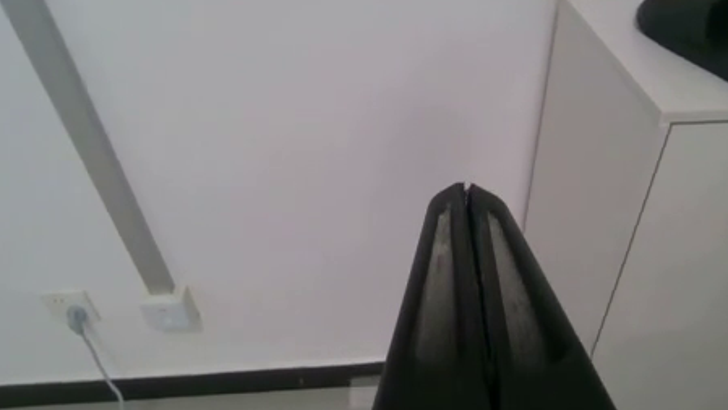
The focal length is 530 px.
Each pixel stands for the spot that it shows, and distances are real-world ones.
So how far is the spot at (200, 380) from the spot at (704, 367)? around 716mm
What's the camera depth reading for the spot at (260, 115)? around 585mm
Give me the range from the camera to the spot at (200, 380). around 857mm
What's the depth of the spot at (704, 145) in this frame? around 325mm
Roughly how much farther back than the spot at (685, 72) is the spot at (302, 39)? around 184mm
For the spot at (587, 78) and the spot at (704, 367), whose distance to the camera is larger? the spot at (704, 367)
